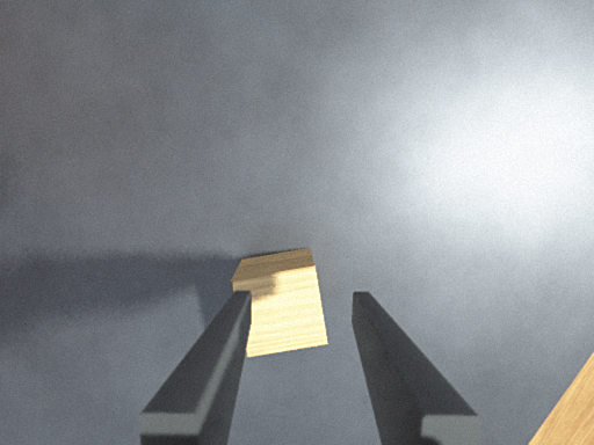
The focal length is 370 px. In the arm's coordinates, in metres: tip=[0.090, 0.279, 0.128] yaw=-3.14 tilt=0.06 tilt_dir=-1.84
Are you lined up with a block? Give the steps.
Block: at (282, 301)
Going straight down, the gripper lands at: (298, 271)
Offset right in the image ≈ -0.008 m
Offset up in the image ≈ -0.016 m
Image right, in the arm's axes = (cos(yaw), sin(yaw)) = (cos(-3.14), sin(-3.14)) = (-1.000, -0.002)
Image up, in the arm's axes = (-sin(yaw), cos(yaw)) = (0.002, -1.000)
Move = offset right · image right + offset up · image up = -0.008 · (-1.000, -0.002) + (-0.016) · (0.002, -1.000) = (0.008, 0.016) m
Target = tip + move = (0.090, 0.279) + (0.008, 0.016) = (0.098, 0.295) m
Distance to move = √(0.008² + 0.016²) = 0.018 m
Lined up (within 0.02 m)? 0.018 < 0.02, so yes
